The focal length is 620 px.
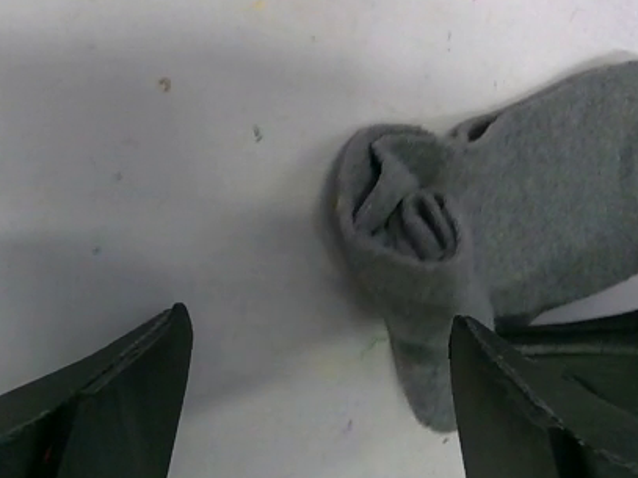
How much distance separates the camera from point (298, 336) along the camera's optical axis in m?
0.180

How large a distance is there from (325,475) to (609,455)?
149mm

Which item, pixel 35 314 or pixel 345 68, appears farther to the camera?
pixel 345 68

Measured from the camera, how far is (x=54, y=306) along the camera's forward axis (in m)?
0.140

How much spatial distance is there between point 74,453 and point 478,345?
7.3 centimetres

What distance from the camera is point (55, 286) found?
13.9cm

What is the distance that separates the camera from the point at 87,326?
14.5cm

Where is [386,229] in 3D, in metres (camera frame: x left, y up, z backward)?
(-0.019, 0.003, -0.175)

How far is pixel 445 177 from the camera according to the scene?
0.187 metres

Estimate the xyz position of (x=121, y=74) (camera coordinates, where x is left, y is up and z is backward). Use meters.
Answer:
(0.042, 0.035, -0.134)

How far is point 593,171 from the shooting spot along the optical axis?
0.733 feet

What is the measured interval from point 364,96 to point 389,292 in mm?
55

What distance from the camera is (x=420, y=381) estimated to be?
0.197 m

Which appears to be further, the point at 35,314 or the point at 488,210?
the point at 488,210

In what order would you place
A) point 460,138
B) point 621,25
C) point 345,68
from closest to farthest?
point 345,68 → point 460,138 → point 621,25

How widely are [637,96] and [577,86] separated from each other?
0.030 m

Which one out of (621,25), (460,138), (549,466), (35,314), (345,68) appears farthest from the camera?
(621,25)

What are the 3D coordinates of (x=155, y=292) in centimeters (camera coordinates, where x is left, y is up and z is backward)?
(4.0, -1.3, -15.2)

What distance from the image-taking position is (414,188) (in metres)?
0.178

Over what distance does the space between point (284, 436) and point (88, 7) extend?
0.129m

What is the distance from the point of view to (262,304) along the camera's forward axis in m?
0.170

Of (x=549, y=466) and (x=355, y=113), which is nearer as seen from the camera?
(x=549, y=466)

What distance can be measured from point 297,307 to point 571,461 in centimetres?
11.3
